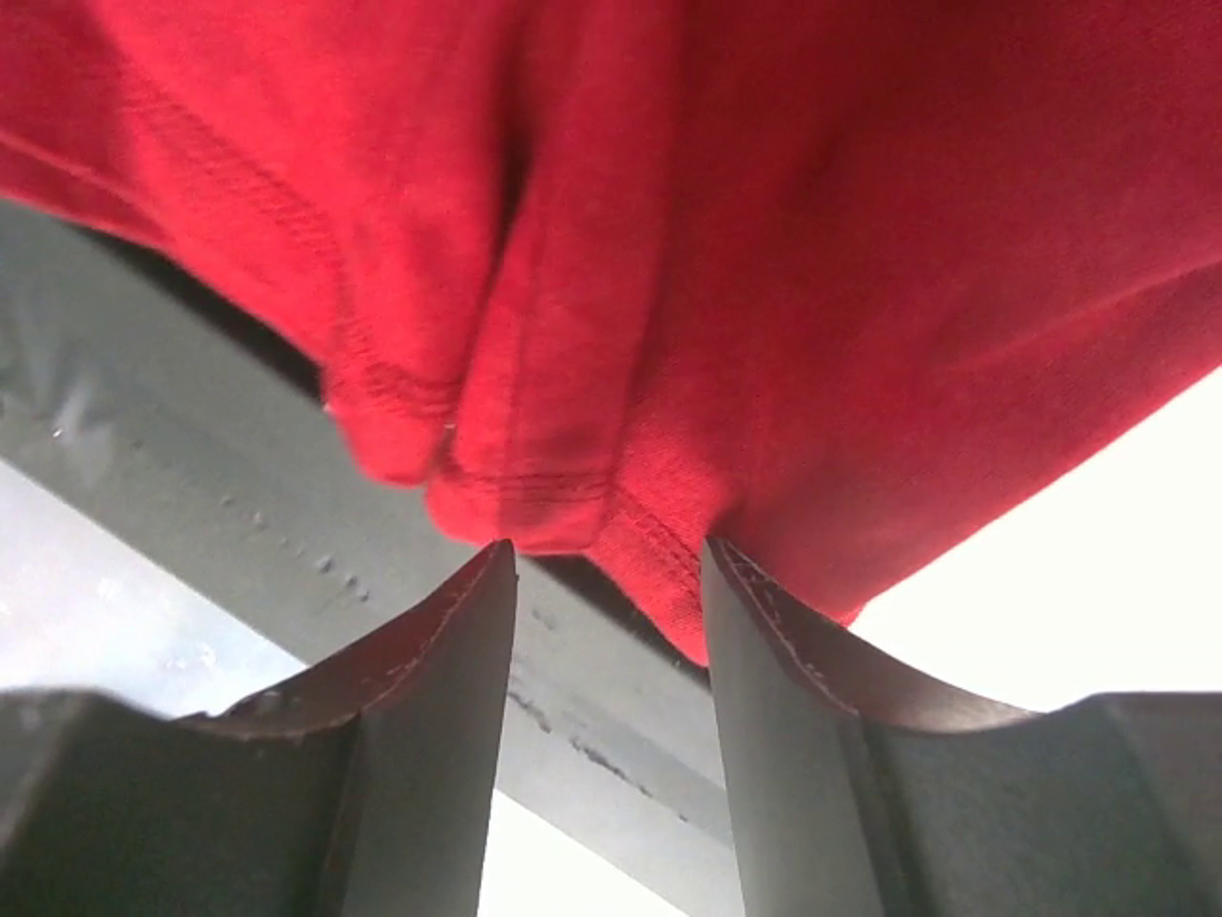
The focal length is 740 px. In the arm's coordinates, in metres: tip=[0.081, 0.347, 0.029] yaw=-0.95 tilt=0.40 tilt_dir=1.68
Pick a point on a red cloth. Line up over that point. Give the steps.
Red cloth: pixel (808, 277)
Spot straight below the gripper: (622, 535)
Offset right in the image ≈ 0.029 m
Offset up in the image ≈ 0.058 m
Image right, in the arm's axes = (cos(yaw), sin(yaw)) = (cos(-0.95), sin(-0.95)) = (0.582, -0.813)
Image up, in the arm's axes = (-sin(yaw), cos(yaw)) = (0.813, 0.582)
Move = offset right * image right + offset up * image up = 0.029 * (0.582, -0.813) + 0.058 * (0.813, 0.582) = (0.064, 0.010) m
Target = tip + move = (0.081, 0.347) + (0.064, 0.010) = (0.145, 0.357) m
Distance to move = sqrt(0.064^2 + 0.010^2) = 0.065 m
Already lined up (within 0.02 m)? 0.065 >= 0.02, so no
